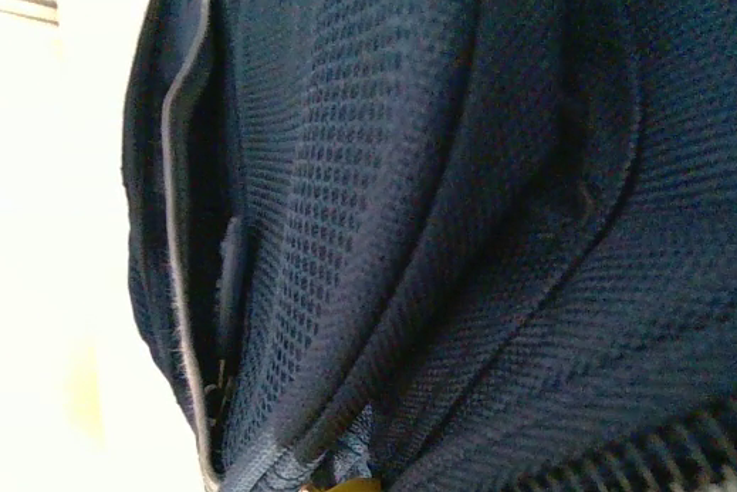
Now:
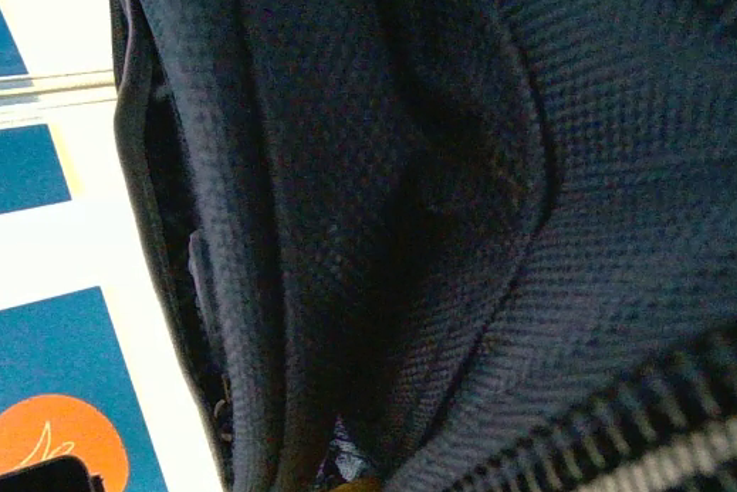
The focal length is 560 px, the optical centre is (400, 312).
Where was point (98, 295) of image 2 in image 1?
out of view
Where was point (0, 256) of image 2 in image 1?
out of view
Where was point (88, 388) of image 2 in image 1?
out of view
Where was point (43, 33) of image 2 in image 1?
out of view
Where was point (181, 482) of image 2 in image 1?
out of view
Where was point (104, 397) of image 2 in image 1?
out of view
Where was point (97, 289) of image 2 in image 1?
out of view
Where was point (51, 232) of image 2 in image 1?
out of view
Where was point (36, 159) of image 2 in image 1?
out of view
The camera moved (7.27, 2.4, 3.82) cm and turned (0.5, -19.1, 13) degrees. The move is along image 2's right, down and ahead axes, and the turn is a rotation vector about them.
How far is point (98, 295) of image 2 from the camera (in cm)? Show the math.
Same point in image 1: out of view, so can't triangulate
Depth by eye ~ 66.7 cm
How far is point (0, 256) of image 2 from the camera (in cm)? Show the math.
Same point in image 1: out of view, so can't triangulate
Depth by eye ~ 63.3 cm
